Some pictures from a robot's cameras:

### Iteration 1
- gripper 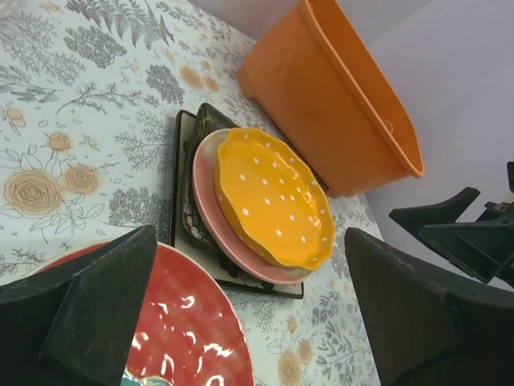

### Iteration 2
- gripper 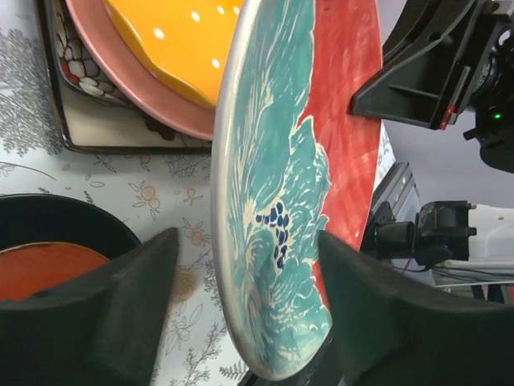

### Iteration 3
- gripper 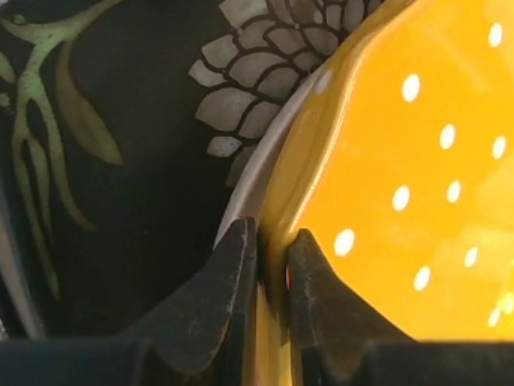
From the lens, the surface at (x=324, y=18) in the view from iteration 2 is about 16.1 centimetres away.
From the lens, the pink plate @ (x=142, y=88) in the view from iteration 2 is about 21.9 centimetres away.
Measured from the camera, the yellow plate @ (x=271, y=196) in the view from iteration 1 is 39.9 centimetres away.
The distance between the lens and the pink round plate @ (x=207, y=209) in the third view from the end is 32.7 centimetres.
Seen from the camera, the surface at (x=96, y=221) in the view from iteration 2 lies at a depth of 19.0 centimetres.
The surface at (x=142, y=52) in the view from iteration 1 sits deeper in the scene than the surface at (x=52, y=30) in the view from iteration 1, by 9.0 centimetres.
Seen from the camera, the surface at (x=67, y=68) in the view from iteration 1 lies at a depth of 32.0 centimetres.
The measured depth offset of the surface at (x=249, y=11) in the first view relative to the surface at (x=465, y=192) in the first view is 20.8 centimetres.
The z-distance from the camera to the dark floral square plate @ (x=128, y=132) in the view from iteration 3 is 17.8 centimetres.
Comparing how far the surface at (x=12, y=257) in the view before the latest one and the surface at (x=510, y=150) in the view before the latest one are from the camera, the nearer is the surface at (x=12, y=257) in the view before the latest one.
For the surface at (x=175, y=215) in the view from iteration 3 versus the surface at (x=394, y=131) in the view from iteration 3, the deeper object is the surface at (x=175, y=215) in the view from iteration 3.
